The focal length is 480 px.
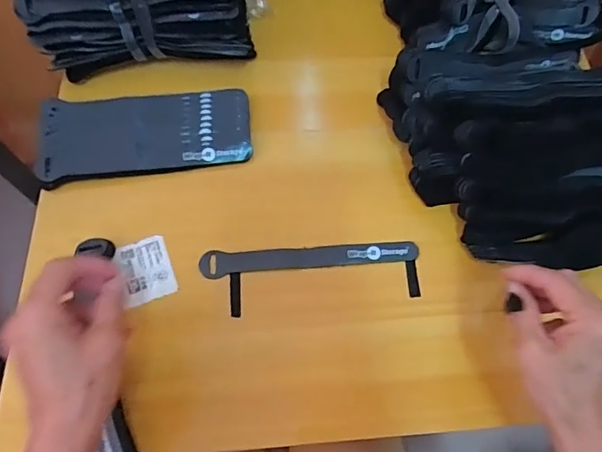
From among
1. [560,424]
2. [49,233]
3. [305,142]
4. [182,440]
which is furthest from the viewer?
[305,142]

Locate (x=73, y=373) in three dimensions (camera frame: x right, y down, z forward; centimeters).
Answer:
(-13.5, 8.7, 29.5)

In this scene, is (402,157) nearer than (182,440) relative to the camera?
No

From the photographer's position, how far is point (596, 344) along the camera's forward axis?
28.3 centimetres

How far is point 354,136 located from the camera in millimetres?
514

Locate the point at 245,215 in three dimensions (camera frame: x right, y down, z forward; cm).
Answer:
(-5.4, -1.0, 47.1)

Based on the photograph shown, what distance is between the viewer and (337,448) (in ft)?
1.545

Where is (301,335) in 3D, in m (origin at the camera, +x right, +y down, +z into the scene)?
(0.001, 0.097, 0.424)

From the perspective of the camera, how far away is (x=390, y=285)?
43.3cm

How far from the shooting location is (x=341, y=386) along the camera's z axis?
0.414 meters

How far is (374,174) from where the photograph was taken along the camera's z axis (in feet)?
1.632

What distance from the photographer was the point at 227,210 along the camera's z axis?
47.2 centimetres

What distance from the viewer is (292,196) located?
0.487m

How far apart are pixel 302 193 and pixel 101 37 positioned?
0.255 m

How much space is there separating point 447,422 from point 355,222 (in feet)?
0.655

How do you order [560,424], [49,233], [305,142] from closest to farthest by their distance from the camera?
1. [560,424]
2. [49,233]
3. [305,142]

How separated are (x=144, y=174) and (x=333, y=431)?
0.299 m

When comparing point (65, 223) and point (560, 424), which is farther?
point (65, 223)

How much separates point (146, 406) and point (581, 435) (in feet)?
1.044

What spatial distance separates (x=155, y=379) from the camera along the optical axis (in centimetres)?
40.2

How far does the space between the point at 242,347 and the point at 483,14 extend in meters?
0.405

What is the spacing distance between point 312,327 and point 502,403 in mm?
174

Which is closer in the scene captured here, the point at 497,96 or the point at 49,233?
the point at 497,96
